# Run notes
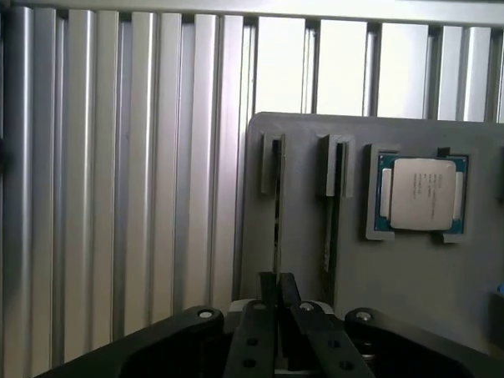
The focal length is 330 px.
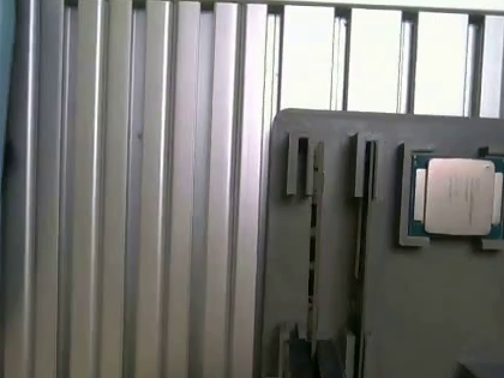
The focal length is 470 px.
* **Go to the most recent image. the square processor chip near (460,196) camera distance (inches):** 10
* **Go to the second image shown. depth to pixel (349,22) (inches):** 11
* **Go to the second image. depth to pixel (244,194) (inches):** 11
